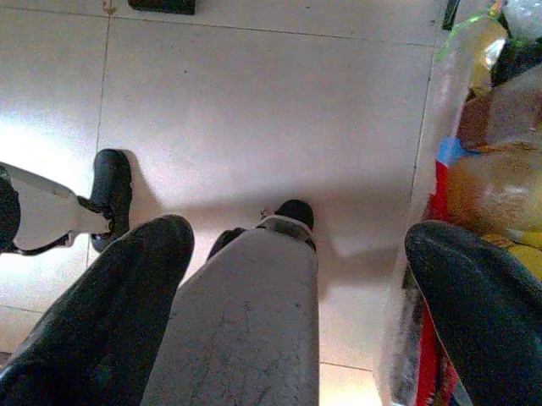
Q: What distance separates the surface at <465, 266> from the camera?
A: Approx. 0.077 m
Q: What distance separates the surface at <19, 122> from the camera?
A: Approx. 0.633 m
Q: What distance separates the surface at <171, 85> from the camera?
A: Approx. 0.597 m
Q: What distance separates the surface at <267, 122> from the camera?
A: Approx. 0.587 m
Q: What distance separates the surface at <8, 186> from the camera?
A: Approx. 0.322 m
